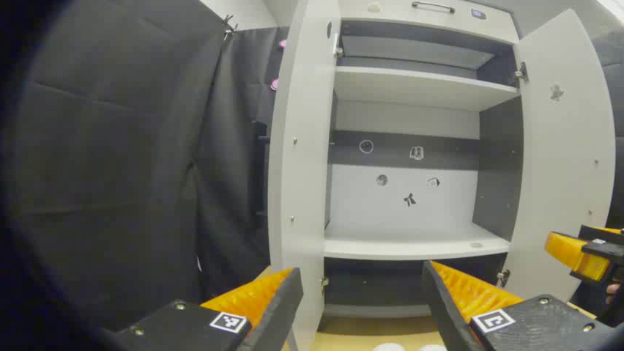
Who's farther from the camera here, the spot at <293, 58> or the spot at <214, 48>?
the spot at <214, 48>
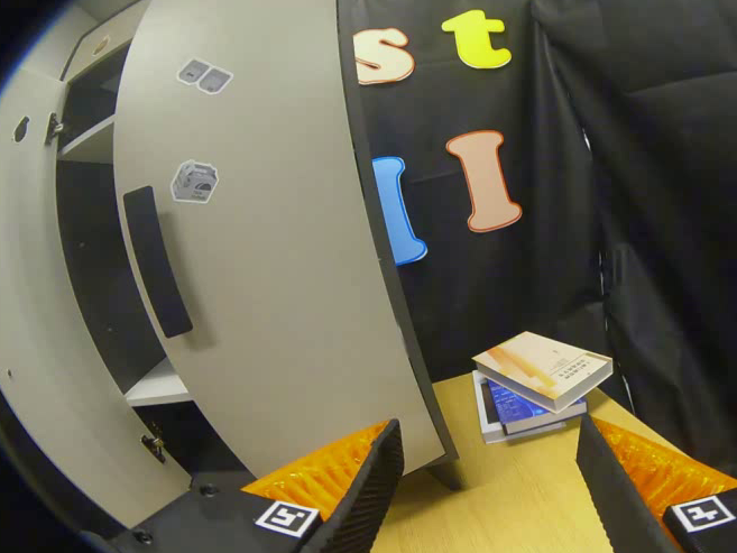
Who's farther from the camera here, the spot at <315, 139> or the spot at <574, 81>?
the spot at <574, 81>
